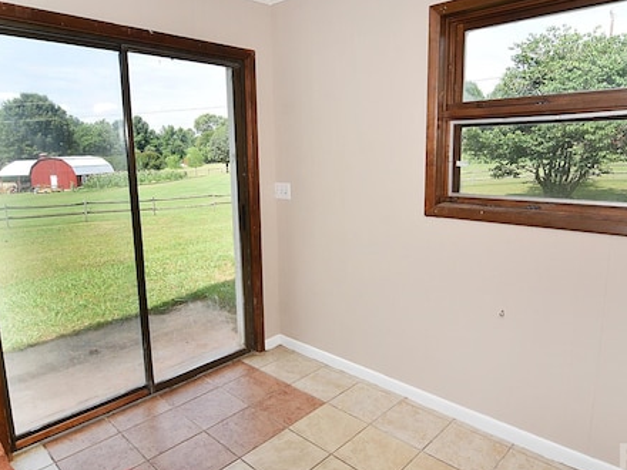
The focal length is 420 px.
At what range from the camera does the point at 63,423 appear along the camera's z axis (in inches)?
92.8

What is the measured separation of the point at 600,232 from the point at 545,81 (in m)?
0.75

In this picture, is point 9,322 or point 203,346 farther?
point 203,346

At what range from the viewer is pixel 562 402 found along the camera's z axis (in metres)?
2.09

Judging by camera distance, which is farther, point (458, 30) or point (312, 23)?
point (312, 23)

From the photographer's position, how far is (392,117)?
97.3 inches

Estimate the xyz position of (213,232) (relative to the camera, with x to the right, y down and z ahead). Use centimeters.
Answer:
(-72, -2, 302)

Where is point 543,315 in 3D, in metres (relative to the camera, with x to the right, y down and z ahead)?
(1.13, 0.39, 2.09)

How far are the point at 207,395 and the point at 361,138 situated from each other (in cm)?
191

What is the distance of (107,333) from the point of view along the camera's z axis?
2559 millimetres

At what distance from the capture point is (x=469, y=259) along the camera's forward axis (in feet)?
7.57

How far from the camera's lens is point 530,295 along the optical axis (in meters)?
2.12

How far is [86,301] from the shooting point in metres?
2.44

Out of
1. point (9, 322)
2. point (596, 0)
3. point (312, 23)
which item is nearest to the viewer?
point (596, 0)

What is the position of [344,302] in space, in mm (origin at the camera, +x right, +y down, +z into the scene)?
(212, 467, 2956)

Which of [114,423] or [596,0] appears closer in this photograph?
[596,0]

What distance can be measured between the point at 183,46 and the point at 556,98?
6.83 feet

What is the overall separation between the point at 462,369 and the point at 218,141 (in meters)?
2.14

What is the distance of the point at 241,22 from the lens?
2.84m

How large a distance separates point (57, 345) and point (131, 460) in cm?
78

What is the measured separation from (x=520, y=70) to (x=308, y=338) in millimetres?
2247

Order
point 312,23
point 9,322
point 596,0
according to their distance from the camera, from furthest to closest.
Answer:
point 312,23 → point 9,322 → point 596,0

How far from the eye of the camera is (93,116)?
90.5 inches
